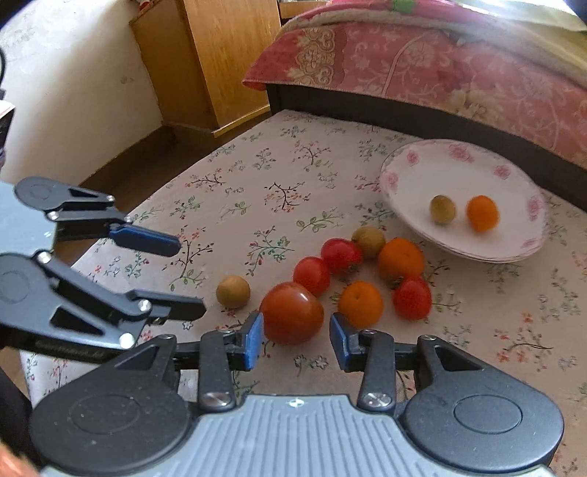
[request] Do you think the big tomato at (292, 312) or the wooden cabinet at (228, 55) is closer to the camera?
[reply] The big tomato.
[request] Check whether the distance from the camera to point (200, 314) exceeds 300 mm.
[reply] No.
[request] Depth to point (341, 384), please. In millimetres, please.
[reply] 164 mm.
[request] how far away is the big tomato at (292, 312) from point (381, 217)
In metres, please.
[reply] 0.153 m.
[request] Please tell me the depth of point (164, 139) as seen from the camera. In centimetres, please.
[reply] 104.6 cm.
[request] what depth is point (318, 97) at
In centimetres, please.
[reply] 39.7 cm.
